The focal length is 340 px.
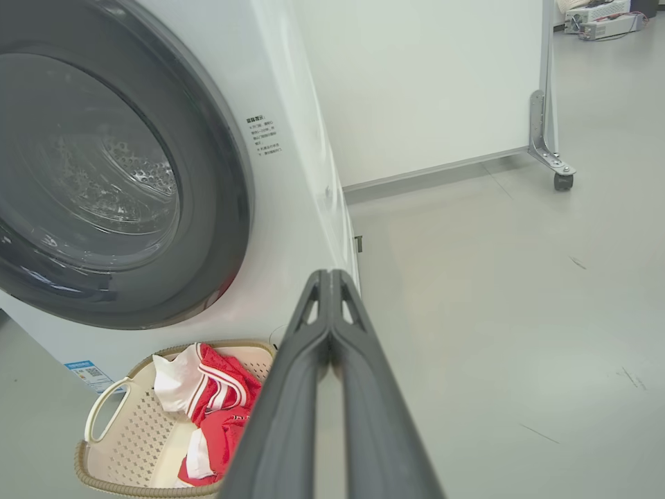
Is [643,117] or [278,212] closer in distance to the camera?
[278,212]

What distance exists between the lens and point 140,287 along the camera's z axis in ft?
1.541

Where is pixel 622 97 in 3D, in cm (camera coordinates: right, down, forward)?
(109.5, -57.6, 132.8)

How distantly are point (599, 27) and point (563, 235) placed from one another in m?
2.362

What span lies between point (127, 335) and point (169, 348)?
0.074m

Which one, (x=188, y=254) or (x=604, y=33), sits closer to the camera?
(x=188, y=254)

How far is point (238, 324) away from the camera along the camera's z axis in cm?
54.6

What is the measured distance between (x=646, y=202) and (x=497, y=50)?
19.77 inches

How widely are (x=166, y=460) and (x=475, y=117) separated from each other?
1.081 meters

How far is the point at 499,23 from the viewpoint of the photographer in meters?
0.850

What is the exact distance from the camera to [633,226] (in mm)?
738

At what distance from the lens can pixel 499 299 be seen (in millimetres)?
669

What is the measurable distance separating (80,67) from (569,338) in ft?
2.507

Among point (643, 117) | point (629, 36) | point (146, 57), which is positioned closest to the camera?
point (146, 57)

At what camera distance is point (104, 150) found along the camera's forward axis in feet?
1.396

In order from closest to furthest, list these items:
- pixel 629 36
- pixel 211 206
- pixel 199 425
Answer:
pixel 211 206 < pixel 199 425 < pixel 629 36

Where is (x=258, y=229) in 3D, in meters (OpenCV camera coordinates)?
(-0.101, -0.027, 0.454)

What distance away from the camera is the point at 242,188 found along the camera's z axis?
15.18 inches

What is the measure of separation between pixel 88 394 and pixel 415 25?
1.161 metres

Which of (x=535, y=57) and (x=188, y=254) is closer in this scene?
(x=188, y=254)

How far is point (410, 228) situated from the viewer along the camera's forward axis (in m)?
0.968

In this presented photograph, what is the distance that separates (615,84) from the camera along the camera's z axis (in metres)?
1.461

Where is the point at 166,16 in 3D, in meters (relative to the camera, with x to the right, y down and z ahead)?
(-0.166, -0.232, 0.340)
